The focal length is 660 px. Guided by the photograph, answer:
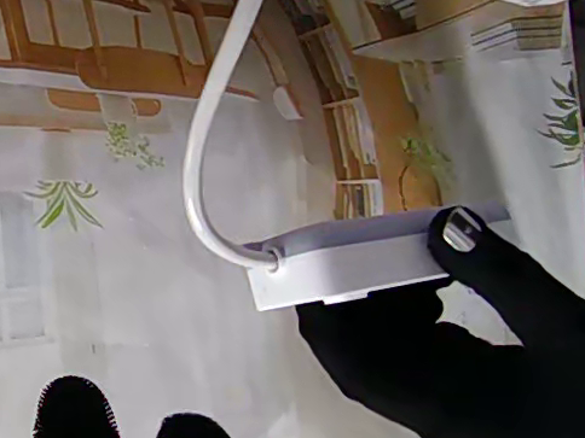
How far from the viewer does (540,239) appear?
4.593ft

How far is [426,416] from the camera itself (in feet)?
1.015

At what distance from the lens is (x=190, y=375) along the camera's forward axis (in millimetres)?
717

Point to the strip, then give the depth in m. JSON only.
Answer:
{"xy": [357, 257], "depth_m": 0.284}

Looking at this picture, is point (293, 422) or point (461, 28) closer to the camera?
point (293, 422)

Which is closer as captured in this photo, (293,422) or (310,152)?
(293,422)

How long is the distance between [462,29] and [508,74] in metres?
0.121

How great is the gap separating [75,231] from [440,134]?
2.541 ft

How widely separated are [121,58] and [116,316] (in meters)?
0.296

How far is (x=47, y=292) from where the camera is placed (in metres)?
0.607

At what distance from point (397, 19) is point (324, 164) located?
0.425 metres

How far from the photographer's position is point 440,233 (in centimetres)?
27.7

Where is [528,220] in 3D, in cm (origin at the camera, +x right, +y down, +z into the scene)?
(41.9, 0.6, 139.6)

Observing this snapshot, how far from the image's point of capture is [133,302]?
0.678 metres

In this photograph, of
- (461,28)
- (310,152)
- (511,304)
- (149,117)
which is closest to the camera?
(511,304)

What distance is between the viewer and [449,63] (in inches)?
53.30

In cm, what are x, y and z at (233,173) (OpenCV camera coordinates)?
(-7.5, -5.6, 82.3)

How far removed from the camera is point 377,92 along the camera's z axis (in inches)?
44.20
